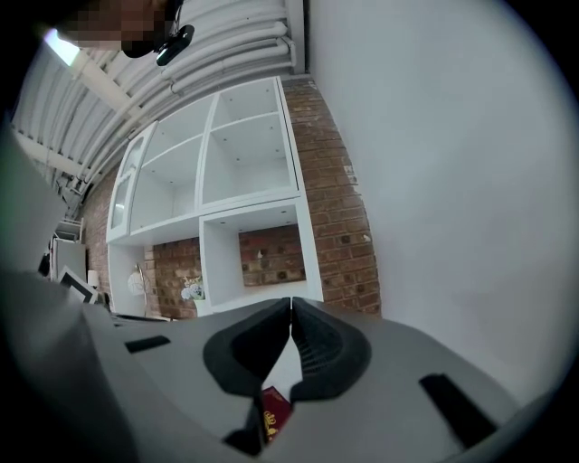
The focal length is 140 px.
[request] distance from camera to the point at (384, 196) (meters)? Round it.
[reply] roughly 0.46 meters
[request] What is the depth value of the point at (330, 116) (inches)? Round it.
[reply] roughly 29 inches
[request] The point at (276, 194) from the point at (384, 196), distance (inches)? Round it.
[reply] roughly 16 inches
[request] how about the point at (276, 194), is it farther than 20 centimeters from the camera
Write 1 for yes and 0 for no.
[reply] 1
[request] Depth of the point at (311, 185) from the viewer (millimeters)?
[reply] roughly 658 millimeters
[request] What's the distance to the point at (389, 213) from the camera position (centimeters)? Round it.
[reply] roughly 45 centimeters
